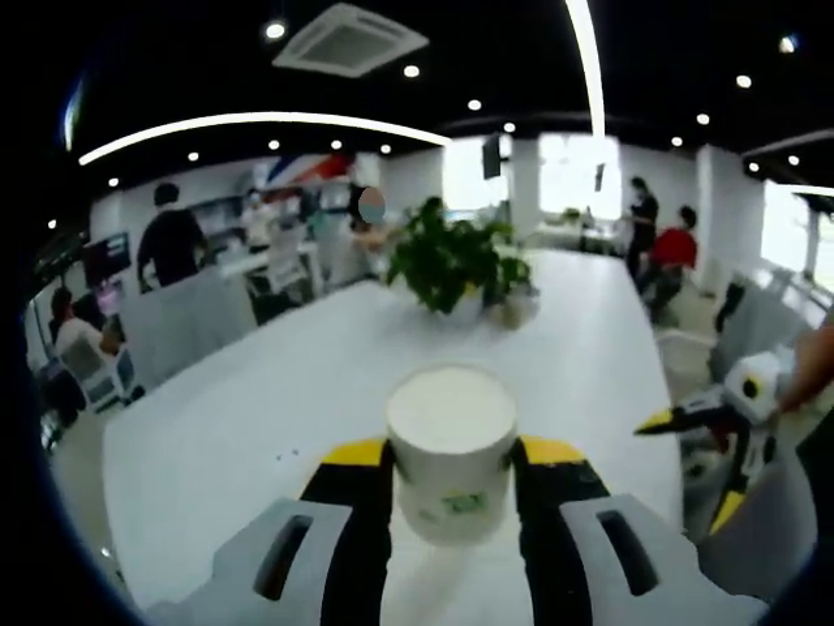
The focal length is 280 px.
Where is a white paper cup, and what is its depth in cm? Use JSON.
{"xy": [452, 416], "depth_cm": 9.5}
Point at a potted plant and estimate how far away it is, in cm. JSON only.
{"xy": [450, 264], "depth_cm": 62.5}
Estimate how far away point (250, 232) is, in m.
3.030
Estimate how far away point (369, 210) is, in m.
1.475
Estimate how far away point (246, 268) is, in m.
2.149
